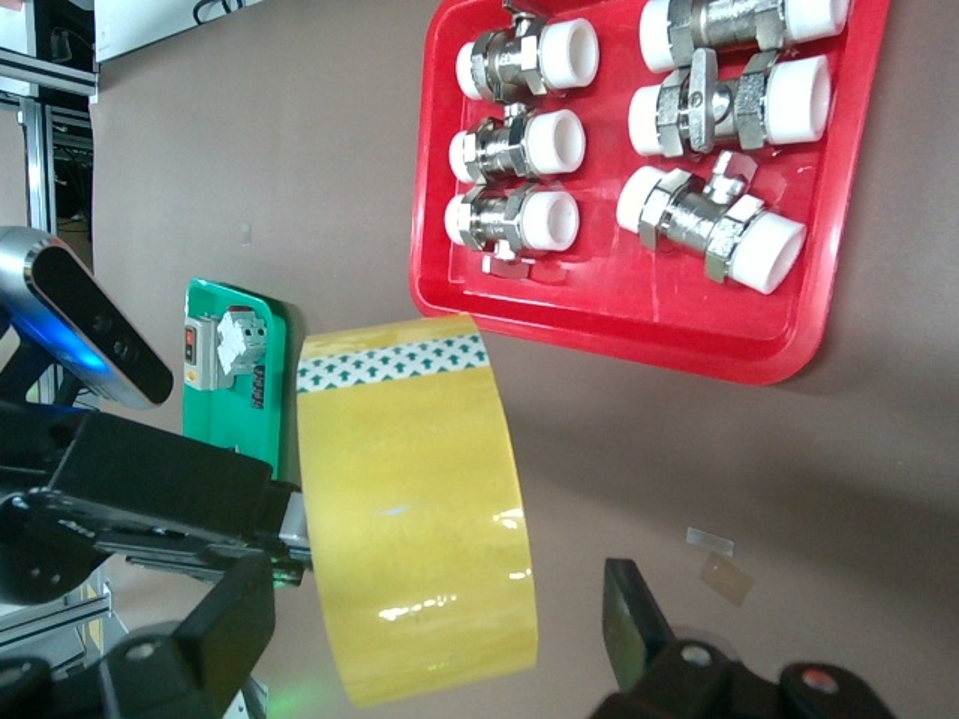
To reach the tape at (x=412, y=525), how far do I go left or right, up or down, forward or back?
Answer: The tape at (x=412, y=525) is 7 mm left, 21 mm up and 16 mm back.
